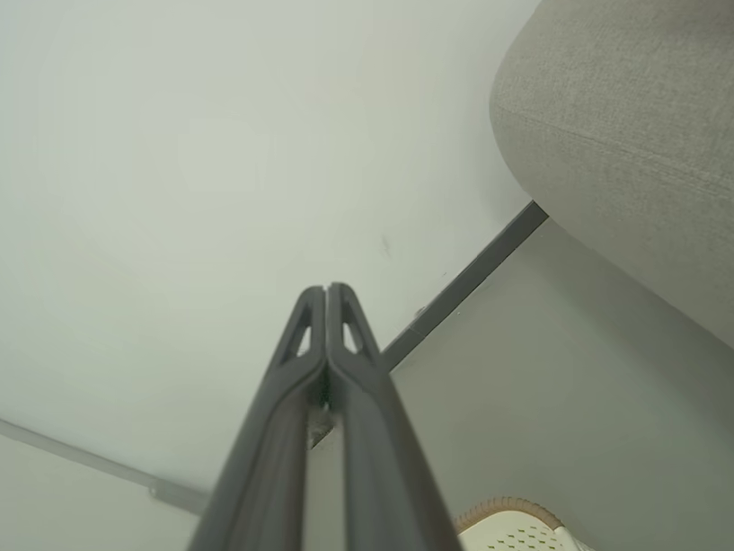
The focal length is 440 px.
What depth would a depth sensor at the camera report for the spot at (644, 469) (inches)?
The depth is 21 inches.

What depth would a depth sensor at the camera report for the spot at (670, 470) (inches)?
The depth is 20 inches.

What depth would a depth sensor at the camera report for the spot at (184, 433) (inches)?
The depth is 38 inches.

